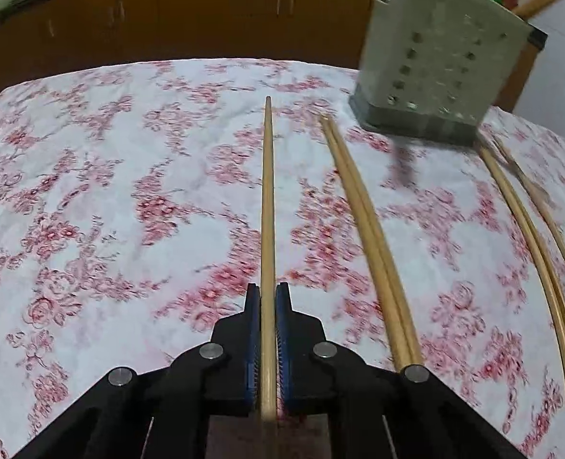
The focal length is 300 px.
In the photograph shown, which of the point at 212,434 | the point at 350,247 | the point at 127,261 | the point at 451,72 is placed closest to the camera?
the point at 212,434

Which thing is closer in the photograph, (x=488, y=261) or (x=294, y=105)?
(x=488, y=261)

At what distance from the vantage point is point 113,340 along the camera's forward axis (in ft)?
0.362

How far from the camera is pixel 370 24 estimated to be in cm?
19.2

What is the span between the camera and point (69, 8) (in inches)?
32.24

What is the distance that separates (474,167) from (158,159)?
265 mm

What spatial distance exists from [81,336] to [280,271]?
0.337ft

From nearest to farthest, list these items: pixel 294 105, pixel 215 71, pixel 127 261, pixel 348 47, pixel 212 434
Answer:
pixel 212 434 → pixel 127 261 → pixel 294 105 → pixel 215 71 → pixel 348 47

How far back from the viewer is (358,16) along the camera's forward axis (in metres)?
1.055

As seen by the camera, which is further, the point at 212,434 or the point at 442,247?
the point at 442,247

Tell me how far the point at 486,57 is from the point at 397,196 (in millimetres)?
151

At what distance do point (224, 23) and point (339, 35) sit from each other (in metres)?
0.525

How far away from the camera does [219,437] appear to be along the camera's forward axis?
3.72 inches

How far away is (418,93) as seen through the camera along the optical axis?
20.5 centimetres

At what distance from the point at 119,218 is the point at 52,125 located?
6.10 inches

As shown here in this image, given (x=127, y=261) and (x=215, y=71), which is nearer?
(x=127, y=261)

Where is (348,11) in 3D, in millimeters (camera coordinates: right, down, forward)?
(310, -968, 1038)

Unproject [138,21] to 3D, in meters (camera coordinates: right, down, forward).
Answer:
(-0.645, -0.944, 0.980)

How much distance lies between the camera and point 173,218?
15.5cm

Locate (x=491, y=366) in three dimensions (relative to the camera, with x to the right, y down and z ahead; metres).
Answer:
(0.115, 0.075, 0.119)

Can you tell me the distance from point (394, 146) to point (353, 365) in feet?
0.654

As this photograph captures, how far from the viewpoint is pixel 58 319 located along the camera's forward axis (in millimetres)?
109

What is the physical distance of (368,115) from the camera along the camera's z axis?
0.227m
